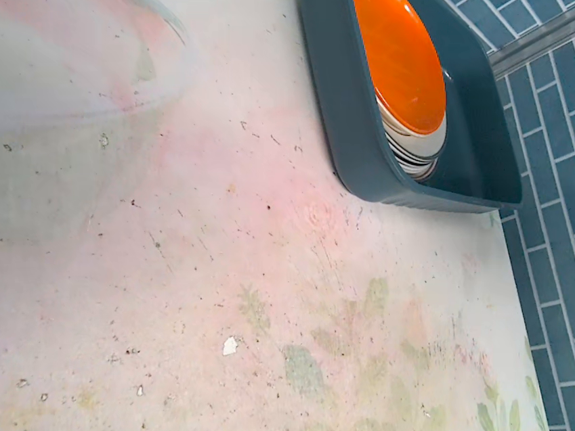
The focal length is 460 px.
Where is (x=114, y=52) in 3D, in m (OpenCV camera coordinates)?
(-0.100, -0.092, 0.320)

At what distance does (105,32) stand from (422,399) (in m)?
0.38

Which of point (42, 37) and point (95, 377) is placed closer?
point (95, 377)

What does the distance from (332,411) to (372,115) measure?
0.22 m

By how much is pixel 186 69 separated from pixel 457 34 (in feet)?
1.35

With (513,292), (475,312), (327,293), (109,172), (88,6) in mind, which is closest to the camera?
(109,172)

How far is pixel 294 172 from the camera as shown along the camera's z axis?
396mm

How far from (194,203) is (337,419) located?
7.20 inches

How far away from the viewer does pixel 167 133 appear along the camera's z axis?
0.33 m

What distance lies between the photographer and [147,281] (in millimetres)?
286

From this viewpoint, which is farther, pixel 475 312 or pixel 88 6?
pixel 475 312

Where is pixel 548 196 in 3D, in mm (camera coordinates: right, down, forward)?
(449, -30, 712)

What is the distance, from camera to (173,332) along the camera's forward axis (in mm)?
286

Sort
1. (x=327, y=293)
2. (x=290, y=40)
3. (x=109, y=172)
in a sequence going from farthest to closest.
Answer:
(x=290, y=40) > (x=327, y=293) > (x=109, y=172)

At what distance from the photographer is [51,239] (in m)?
0.26

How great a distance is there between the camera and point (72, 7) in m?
0.31

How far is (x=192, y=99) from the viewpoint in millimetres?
348

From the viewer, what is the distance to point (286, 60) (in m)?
0.43

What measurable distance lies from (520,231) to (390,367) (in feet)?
1.57

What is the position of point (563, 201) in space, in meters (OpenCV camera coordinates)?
(0.466, -0.021, 0.690)

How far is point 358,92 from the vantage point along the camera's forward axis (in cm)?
38.6

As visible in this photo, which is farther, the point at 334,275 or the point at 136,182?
the point at 334,275
